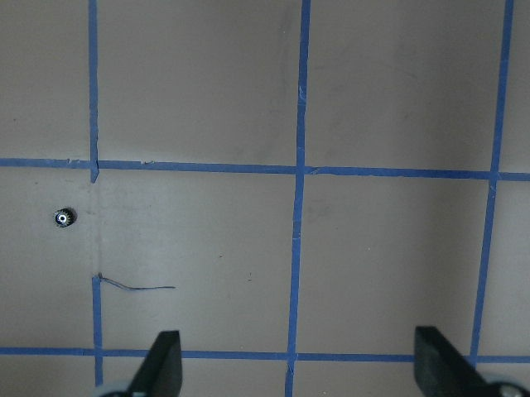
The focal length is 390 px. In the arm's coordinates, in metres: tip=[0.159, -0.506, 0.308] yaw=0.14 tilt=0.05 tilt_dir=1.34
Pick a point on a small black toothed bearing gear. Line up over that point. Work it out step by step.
Small black toothed bearing gear: at (65, 217)
Spot straight below the gripper: (272, 229)
Gap right in the image ≈ -0.248 m
Gap up in the image ≈ 0.023 m
Image right, in the arm's axes = (cos(yaw), sin(yaw)) = (cos(0.14), sin(0.14)) = (0.990, 0.140)
Image up, in the arm's axes = (-sin(yaw), cos(yaw)) = (-0.140, 0.990)
Move = gap right × image right + gap up × image up = -0.248 × (0.990, 0.140) + 0.023 × (-0.140, 0.990) = (-0.249, -0.012) m
Goal = tip + move = (0.159, -0.506) + (-0.249, -0.012) = (-0.090, -0.518) m
Length of the move = √((-0.249)² + (-0.012)²) = 0.249 m
Lined up to begin with (within 0.02 m)? 0.249 ≥ 0.02, so no
